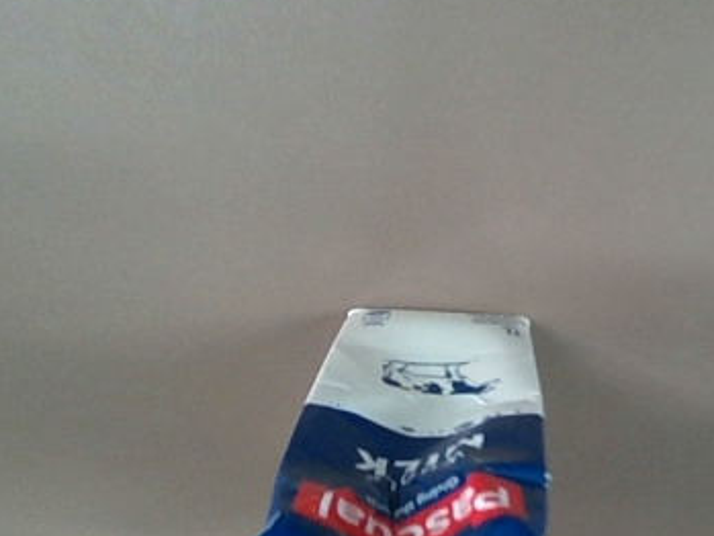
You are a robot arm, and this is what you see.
> Point to the carton, then give the depth in centimetres.
(410, 467), 19.0 cm
> Pixel (70, 105): less than 20 cm from camera?
No.
